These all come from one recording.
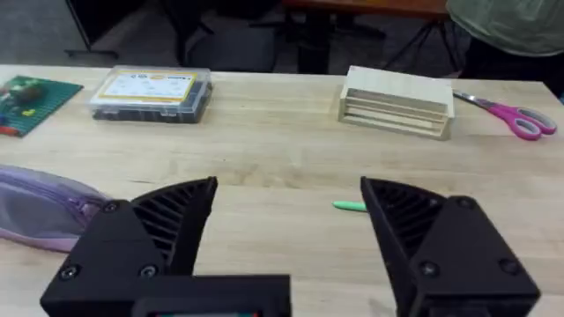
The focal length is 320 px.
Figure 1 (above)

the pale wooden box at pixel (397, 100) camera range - 55 centimetres.
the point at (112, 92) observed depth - 58 centimetres.
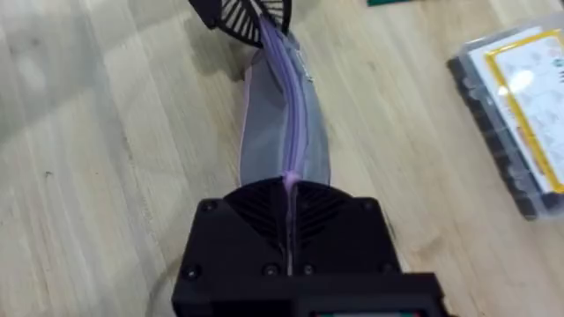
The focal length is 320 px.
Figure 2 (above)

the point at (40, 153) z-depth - 33 centimetres.
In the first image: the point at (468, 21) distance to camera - 105 centimetres.
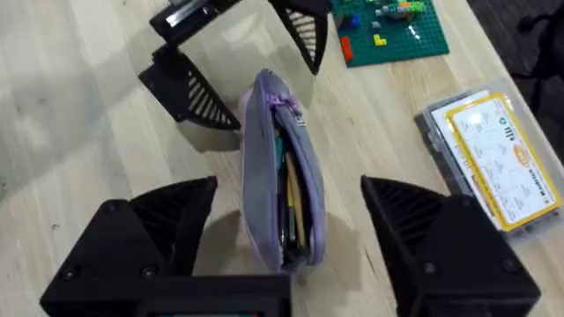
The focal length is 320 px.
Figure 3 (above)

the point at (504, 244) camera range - 14 centimetres.
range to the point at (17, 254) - 34 centimetres.
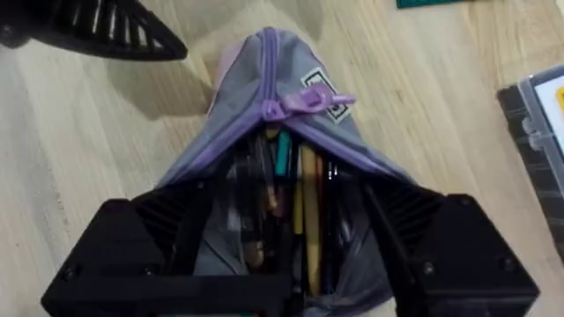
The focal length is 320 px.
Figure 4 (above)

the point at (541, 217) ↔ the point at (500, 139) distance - 7 centimetres.
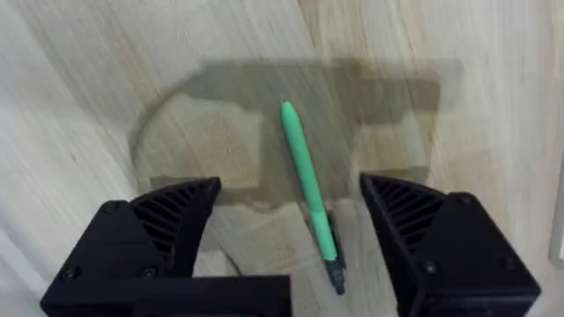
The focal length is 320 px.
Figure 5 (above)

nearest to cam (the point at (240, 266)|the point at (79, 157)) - The point at (79, 157).
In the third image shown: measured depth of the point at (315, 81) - 44 centimetres.
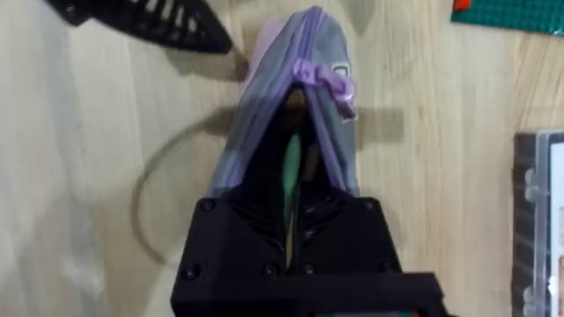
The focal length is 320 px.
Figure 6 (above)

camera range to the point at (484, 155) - 29 centimetres.
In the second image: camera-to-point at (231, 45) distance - 37 centimetres.
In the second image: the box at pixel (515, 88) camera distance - 34 centimetres.
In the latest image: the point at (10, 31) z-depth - 25 centimetres.
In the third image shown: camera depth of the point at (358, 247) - 39 centimetres.
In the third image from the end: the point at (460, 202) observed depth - 16 centimetres.
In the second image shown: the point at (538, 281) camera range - 33 centimetres.
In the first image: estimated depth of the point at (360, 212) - 44 centimetres.
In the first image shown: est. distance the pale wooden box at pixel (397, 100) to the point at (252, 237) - 33 centimetres.
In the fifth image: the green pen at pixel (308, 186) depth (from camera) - 20 centimetres.
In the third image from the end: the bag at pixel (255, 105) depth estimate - 19 centimetres.
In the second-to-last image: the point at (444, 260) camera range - 13 centimetres.
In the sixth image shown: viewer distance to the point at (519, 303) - 29 centimetres.
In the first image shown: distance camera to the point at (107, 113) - 57 centimetres.
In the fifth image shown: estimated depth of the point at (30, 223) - 20 centimetres.
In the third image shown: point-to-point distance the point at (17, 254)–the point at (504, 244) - 43 centimetres.
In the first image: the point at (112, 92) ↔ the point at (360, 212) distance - 48 centimetres.
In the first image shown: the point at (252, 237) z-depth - 42 centimetres.
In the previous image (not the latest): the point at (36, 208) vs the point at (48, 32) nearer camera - The point at (48, 32).
